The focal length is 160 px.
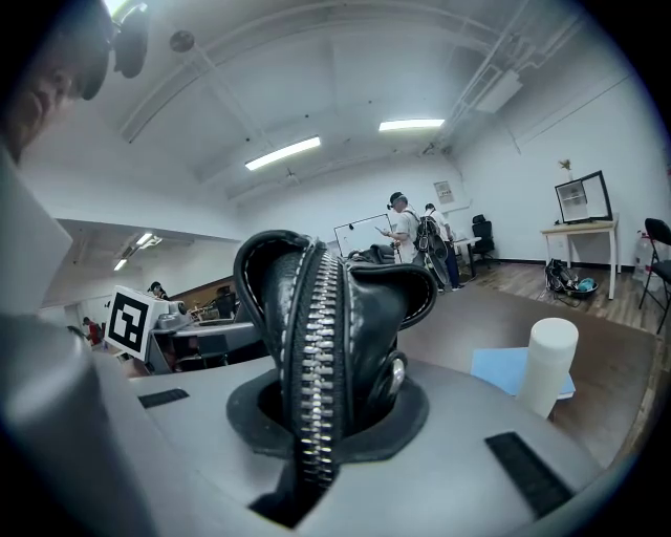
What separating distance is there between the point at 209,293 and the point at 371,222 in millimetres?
4705

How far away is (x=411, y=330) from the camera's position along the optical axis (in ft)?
1.817

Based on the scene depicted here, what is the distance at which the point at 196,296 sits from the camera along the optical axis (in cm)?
383.3

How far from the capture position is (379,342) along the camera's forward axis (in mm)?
78

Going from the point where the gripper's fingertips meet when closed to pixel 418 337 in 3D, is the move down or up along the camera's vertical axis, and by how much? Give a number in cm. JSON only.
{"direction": "down", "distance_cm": 20.2}

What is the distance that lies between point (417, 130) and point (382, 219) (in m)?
2.262

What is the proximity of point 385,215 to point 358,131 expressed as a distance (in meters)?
1.848

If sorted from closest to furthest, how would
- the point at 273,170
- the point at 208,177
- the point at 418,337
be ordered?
the point at 418,337 < the point at 208,177 < the point at 273,170

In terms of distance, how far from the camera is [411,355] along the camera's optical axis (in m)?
0.414

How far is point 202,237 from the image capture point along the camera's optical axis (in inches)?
100.59

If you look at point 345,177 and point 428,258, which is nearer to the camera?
point 428,258

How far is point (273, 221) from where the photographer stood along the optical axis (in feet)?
11.930

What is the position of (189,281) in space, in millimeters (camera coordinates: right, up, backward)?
(-4433, -494, -3795)

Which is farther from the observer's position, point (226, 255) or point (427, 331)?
point (226, 255)

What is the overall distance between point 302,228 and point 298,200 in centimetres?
68.1

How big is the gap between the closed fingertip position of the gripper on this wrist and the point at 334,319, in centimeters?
4.1

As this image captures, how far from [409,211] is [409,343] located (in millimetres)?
1845

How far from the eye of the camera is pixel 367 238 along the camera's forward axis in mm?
3399

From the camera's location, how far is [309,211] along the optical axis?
3.570 metres

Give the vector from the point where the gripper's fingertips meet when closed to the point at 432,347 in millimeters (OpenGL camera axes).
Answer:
(309, -203, -309)

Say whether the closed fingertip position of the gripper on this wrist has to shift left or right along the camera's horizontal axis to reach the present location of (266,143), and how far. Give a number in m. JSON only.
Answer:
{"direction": "left", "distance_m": 1.229}

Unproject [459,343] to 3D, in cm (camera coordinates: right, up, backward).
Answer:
(37.8, -23.8, -38.0)

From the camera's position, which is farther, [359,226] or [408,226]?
[359,226]

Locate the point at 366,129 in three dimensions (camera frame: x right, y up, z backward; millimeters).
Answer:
(619, 2709, -2560)

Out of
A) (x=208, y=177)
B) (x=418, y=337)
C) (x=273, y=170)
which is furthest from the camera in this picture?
(x=273, y=170)

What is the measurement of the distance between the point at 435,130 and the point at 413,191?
1.495 metres

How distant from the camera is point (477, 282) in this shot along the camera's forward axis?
229.7 cm
